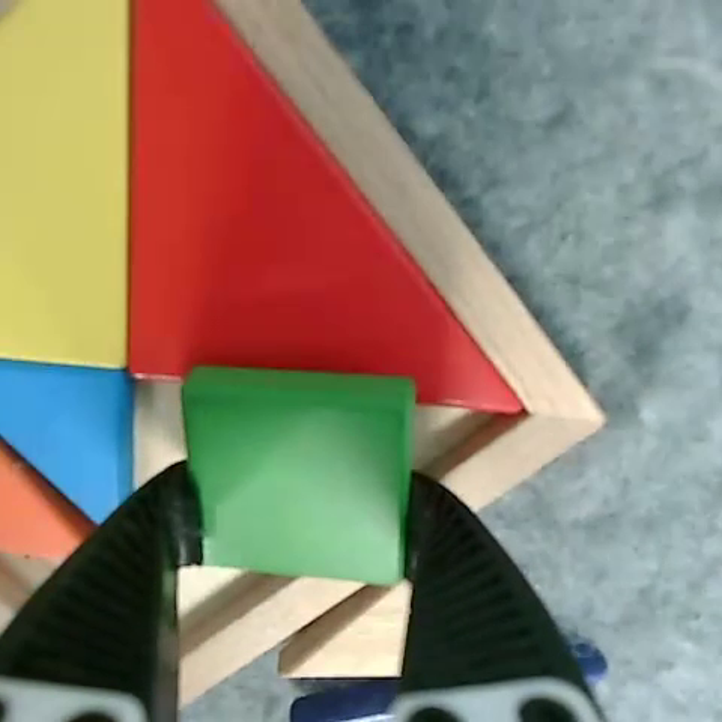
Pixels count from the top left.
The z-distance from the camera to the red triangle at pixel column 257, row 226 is 0.107 meters.
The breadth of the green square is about 0.036 meters.
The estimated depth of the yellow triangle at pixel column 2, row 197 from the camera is 0.105 meters.
